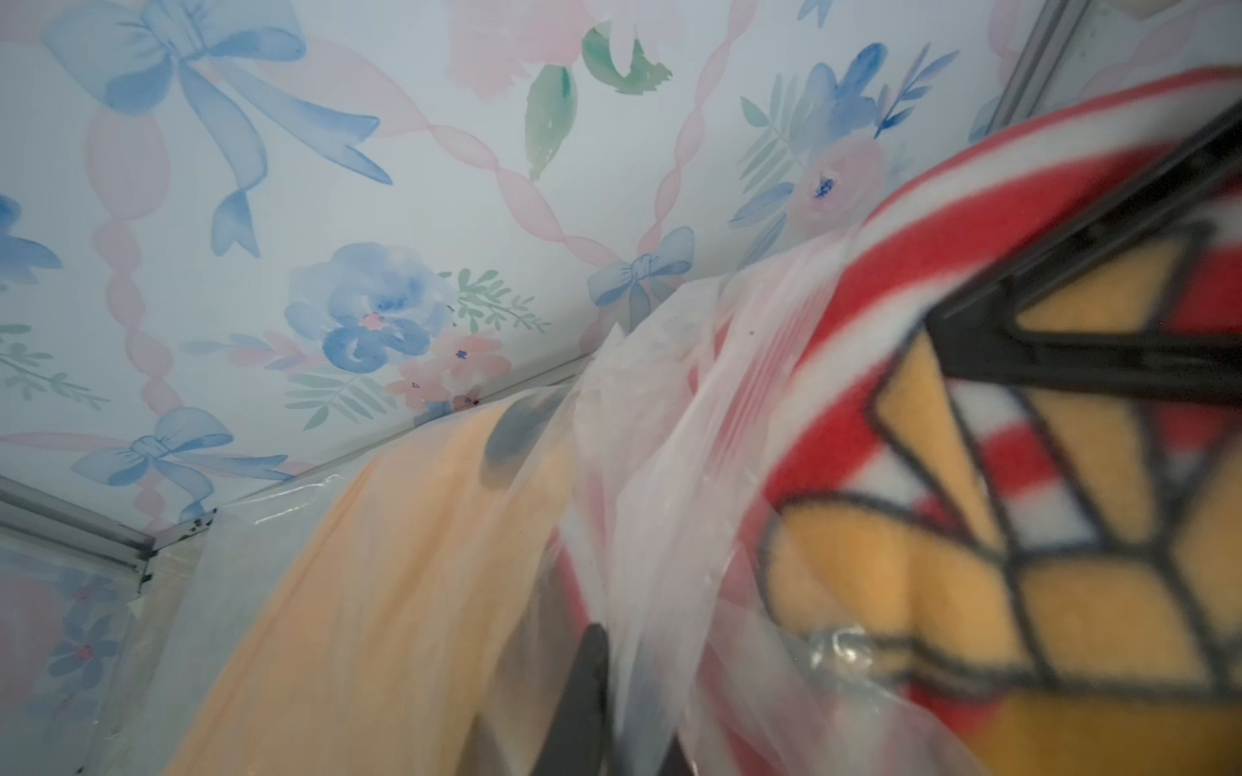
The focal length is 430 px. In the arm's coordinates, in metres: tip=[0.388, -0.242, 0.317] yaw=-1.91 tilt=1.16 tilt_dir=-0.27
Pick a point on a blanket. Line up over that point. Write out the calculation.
Blanket: pixel (940, 571)
Going straight down, the gripper lands at: (613, 640)
Error right in the image ≈ 0.087 m
Error up in the image ≈ 0.020 m
Image right, in the arm's axes = (cos(yaw), sin(yaw)) = (cos(-1.91), sin(-1.91)) = (-0.333, -0.943)
Image up, in the arm's axes = (-sin(yaw), cos(yaw)) = (0.943, -0.333)
Move = error right * image right + error up * image up = 0.087 * (-0.333, -0.943) + 0.020 * (0.943, -0.333) = (-0.010, -0.089) m
New position = tip + move = (0.388, -0.242) + (-0.010, -0.089) = (0.378, -0.331) m
Length of the move = sqrt((-0.010)^2 + (-0.089)^2) = 0.090 m
Lined up before the move (within 0.02 m)? 0.090 >= 0.02, so no
